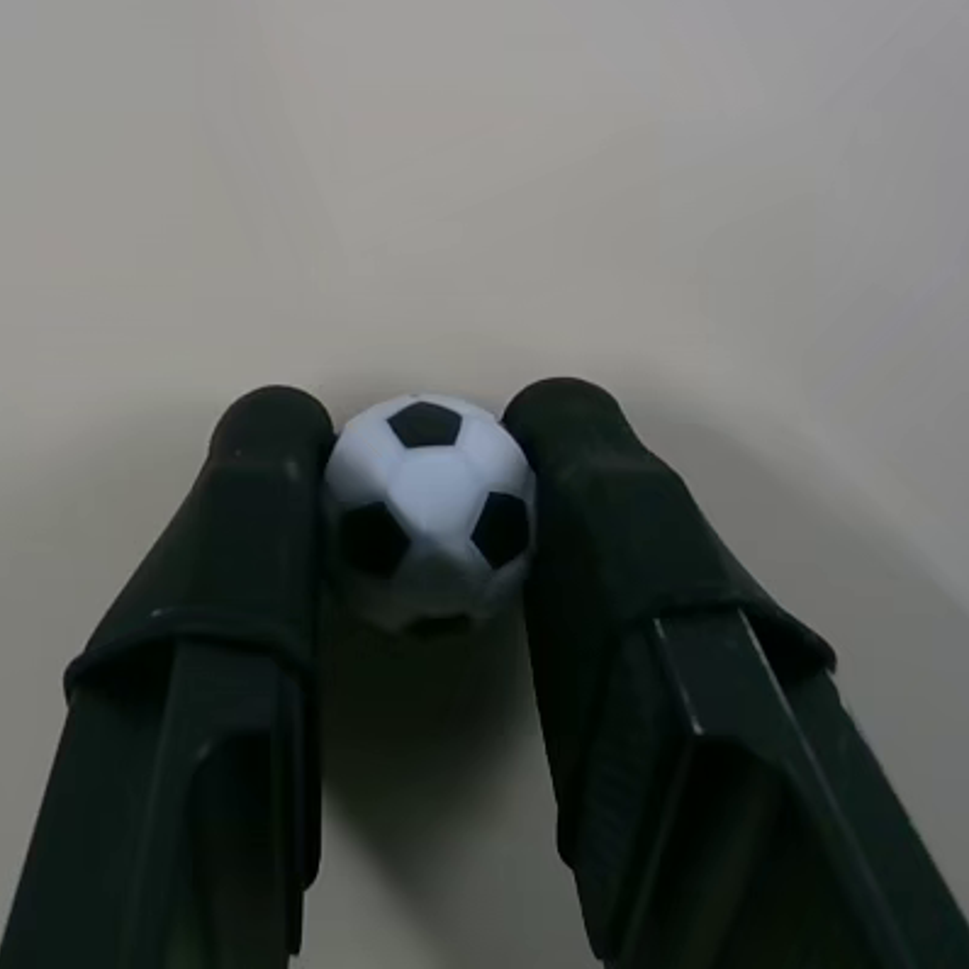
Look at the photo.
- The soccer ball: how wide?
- 1.7 centimeters
